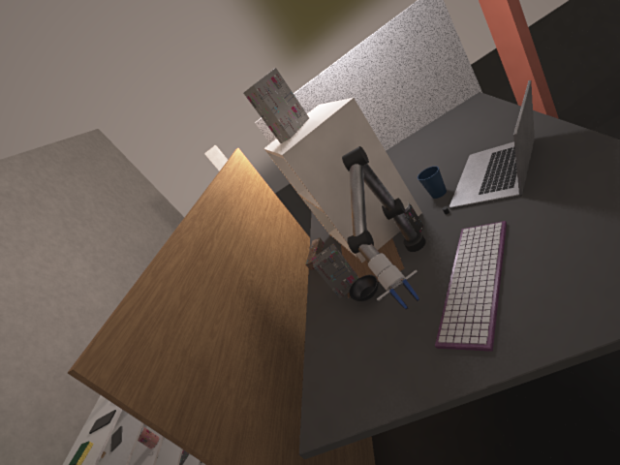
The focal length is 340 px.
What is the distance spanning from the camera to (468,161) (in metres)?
1.395

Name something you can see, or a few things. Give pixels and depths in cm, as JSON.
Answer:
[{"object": "keyboard", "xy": [474, 290], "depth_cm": 89.1}, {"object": "box", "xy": [335, 270], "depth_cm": 118.5}, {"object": "bowl", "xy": [363, 288], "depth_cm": 118.6}]

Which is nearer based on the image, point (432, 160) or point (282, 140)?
point (282, 140)

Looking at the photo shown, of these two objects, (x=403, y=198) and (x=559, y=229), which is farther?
(x=403, y=198)

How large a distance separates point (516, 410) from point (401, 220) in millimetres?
980

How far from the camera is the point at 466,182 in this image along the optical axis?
1289 mm

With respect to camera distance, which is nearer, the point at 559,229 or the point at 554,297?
the point at 554,297

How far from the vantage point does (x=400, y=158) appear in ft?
6.084

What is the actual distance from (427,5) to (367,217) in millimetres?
1220

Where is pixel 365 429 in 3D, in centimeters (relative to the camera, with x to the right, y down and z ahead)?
(13.0, 45.9, 79.8)

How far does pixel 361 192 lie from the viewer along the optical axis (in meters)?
0.975

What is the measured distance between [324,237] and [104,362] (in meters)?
1.092

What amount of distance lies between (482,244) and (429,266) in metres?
0.169

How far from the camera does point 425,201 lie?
1.384m

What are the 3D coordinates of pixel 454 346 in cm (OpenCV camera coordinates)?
(34.2, 26.9, 80.8)

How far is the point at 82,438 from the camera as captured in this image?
179.6 cm

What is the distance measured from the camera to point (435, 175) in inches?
50.75

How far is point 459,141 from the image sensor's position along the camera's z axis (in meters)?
1.593
